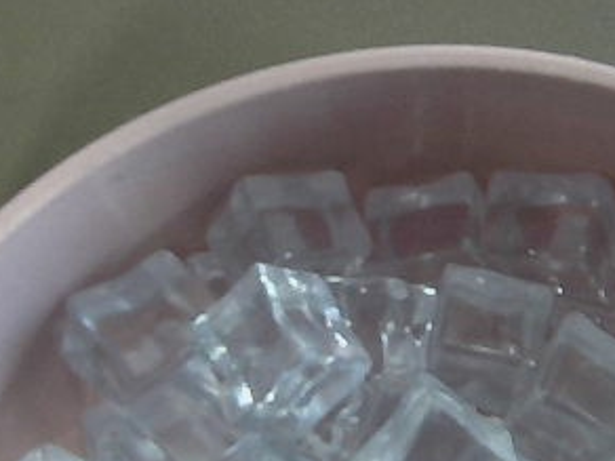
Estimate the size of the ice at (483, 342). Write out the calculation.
True size ≈ 2.6 cm
Edges: (469, 401), (501, 275)
Size in the image = √((501 − 469)² + (401 − 275)²) = 130 px
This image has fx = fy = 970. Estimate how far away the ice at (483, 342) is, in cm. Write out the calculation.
Distance = focal length × true size ÷ size in the image = 970 × 2.6 ÷ 130 = 19.4 cm
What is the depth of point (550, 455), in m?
0.190
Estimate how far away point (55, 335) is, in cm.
18.4
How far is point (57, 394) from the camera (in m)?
0.189
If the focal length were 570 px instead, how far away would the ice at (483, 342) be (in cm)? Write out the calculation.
Distance = focal length × true size ÷ size in the image = 570 × 2.6 ÷ 130 = 11.4 cm
